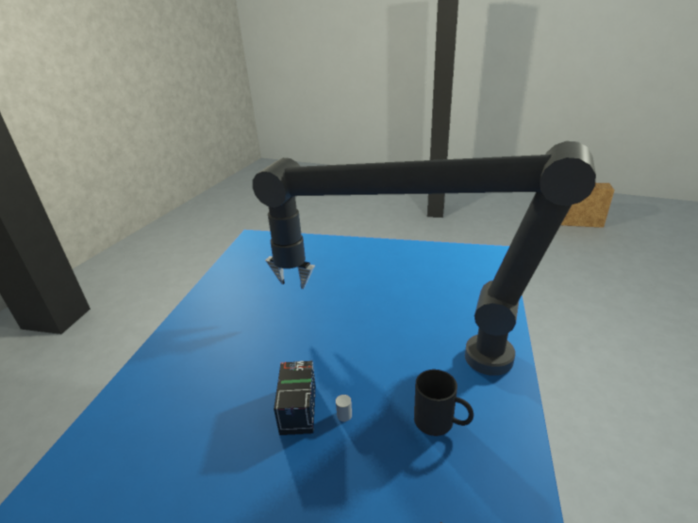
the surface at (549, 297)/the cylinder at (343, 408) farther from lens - the surface at (549, 297)
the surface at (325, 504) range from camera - 71.9 cm
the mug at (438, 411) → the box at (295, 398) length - 26.0 cm
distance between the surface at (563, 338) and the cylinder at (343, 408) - 181.2 cm
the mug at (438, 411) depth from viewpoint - 78.0 cm
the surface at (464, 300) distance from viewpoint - 116.3 cm
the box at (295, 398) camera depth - 81.4 cm
